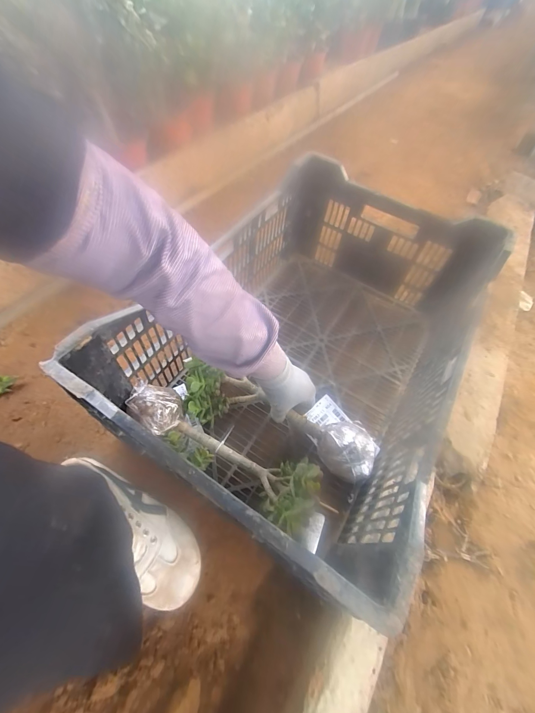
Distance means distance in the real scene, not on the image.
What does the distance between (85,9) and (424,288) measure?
0.926 m

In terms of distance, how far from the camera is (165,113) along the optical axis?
0.793 metres

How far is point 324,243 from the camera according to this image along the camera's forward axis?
2.346 feet

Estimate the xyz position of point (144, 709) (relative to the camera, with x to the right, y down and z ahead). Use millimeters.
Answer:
(-136, 391, 339)

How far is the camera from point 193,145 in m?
0.868

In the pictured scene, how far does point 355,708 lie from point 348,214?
738 mm

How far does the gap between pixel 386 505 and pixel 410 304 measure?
48.5 cm

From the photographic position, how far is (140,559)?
1.247ft

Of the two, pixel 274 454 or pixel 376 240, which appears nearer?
pixel 274 454

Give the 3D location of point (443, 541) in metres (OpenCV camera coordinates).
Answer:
(0.290, 0.305, 0.505)

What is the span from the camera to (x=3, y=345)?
23.47 inches

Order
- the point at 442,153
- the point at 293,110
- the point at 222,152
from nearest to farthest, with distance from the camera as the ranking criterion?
1. the point at 222,152
2. the point at 293,110
3. the point at 442,153

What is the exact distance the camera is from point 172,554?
398 mm

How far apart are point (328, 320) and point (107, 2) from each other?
30.59 inches

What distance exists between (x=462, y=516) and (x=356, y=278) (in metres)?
0.515

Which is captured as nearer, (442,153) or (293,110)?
(293,110)

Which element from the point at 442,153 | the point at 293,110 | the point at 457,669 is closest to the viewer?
the point at 457,669

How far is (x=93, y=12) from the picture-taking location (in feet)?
2.107

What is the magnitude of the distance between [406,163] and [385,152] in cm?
9.8

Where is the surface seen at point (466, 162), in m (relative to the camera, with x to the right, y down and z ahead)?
(0.778, -0.760, 1.199)

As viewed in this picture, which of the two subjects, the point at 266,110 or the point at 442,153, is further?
the point at 442,153

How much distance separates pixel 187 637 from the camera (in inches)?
15.12

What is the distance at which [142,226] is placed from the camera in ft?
0.753
